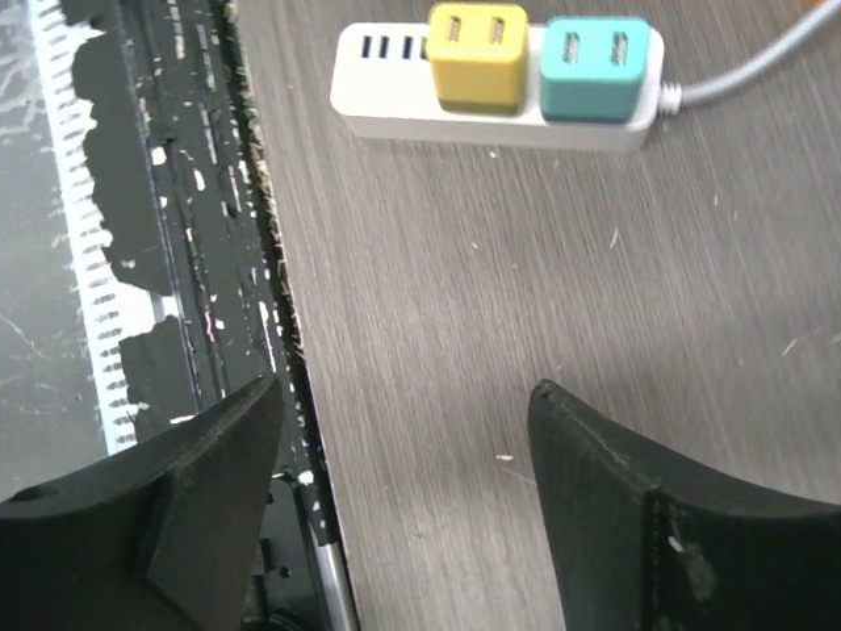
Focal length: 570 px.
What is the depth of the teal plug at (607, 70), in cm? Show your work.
Real size ≈ 3.9 cm
Edge pixels: (540, 70), (645, 70)
Size in the image = 645 − 540 = 105 px
Distance = focal length × real size ÷ size in the image = 570 × 3.9 ÷ 105 = 21.2 cm
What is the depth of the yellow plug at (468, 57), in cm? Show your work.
Real size ≈ 4.1 cm
Edge pixels: (426, 56), (527, 59)
Size in the image = √((527 − 426)² + (59 − 56)²) = 101 px
Distance = focal length × real size ÷ size in the image = 570 × 4.1 ÷ 101 = 23.1 cm
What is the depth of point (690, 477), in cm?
8.3
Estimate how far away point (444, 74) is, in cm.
24.2
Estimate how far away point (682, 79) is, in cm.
28.3
